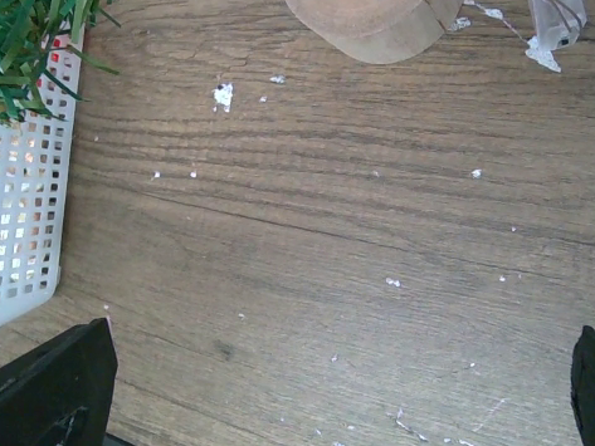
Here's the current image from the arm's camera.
Lateral shift needed to align the end effector with the basket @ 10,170? Answer: Left by 9.2 inches
depth from camera for the basket Answer: 12.8 inches
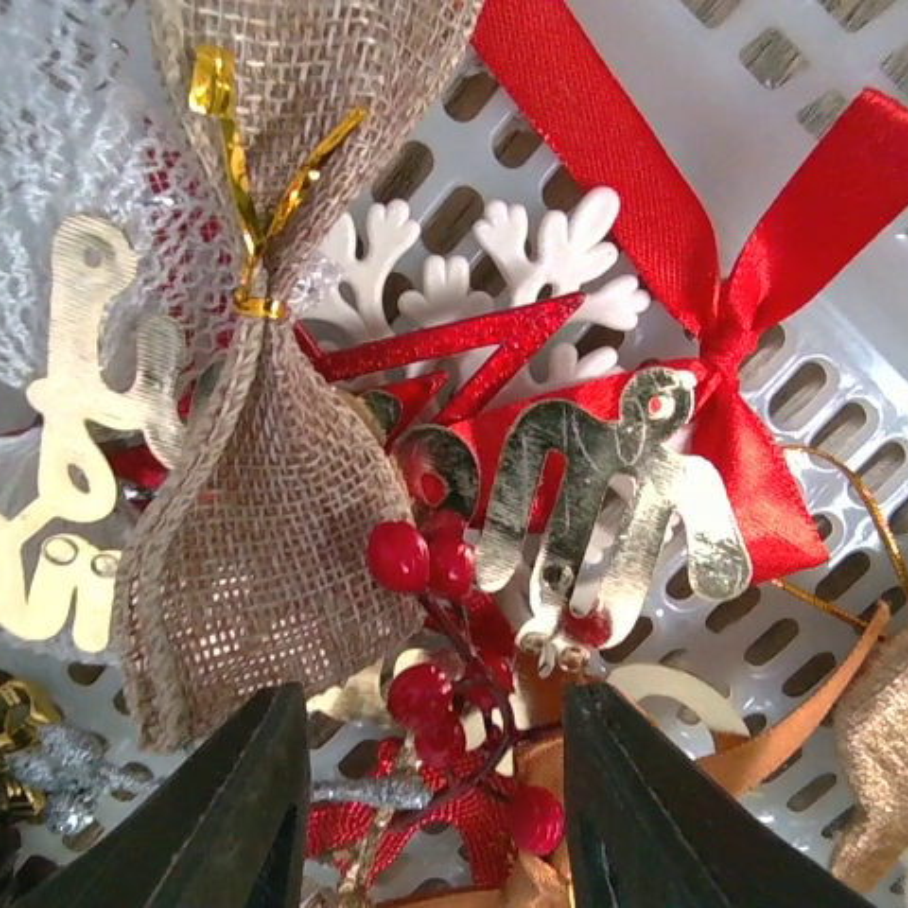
Lateral shift needed to align the end effector with the red bow @ 880,156? Answer: Right by 2.0 inches
depth from camera for the burlap ornament @ 248,591 Answer: 3.8 inches
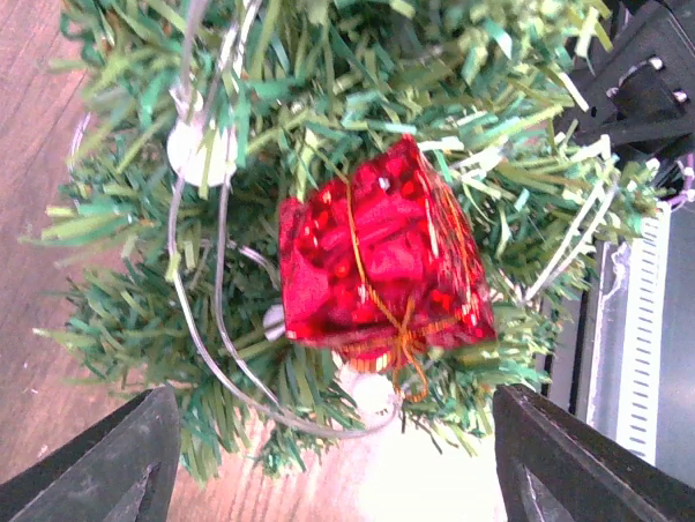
Lateral shift needed to align the end effector with the shiny red gift ornament? Answer: Right by 0.3 inches
depth from camera for the shiny red gift ornament Answer: 3.3 inches
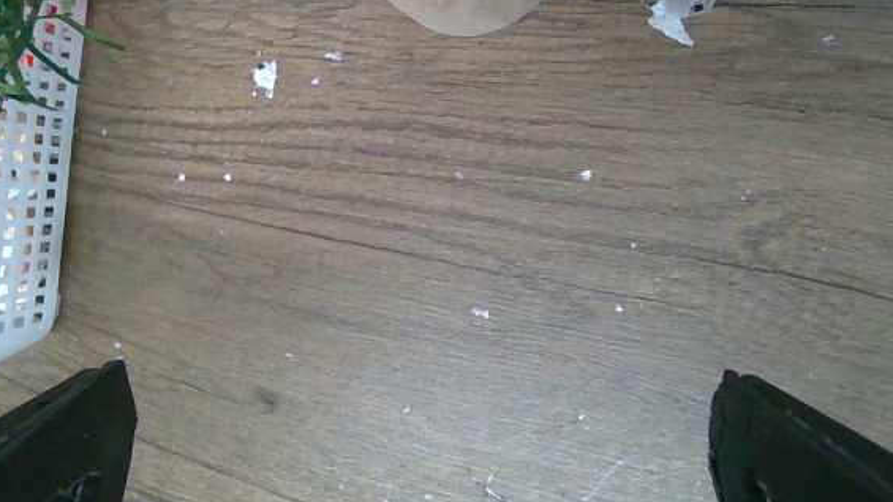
Lateral shift needed to align the end effector with the basket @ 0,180? Answer: Left by 9.2 inches
depth from camera for the basket Answer: 12.6 inches
